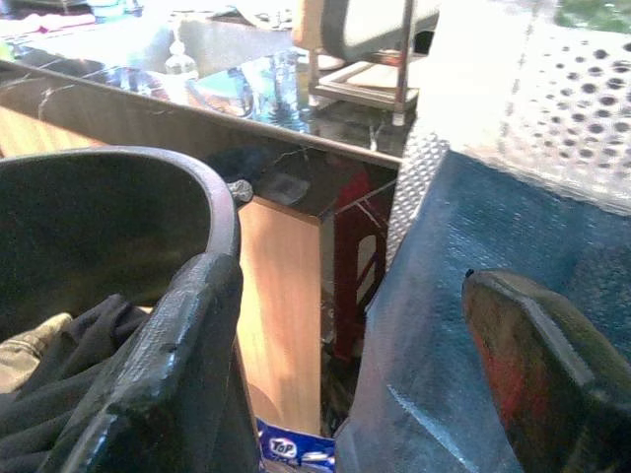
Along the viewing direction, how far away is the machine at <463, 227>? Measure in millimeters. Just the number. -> 246
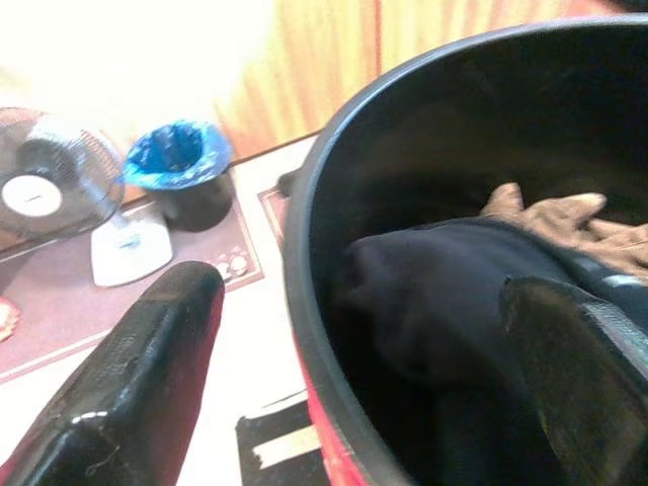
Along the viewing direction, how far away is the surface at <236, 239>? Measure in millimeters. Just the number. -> 1039
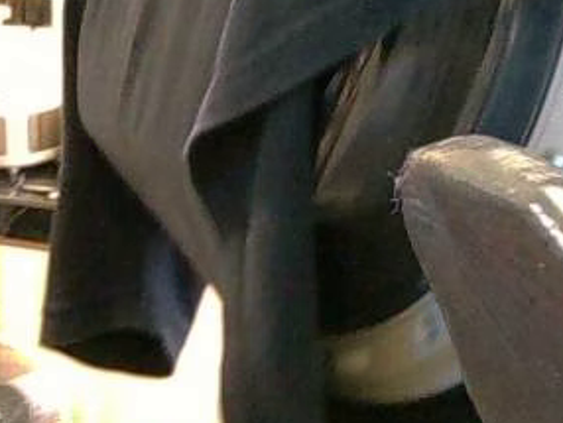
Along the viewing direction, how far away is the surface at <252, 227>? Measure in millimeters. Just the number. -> 283
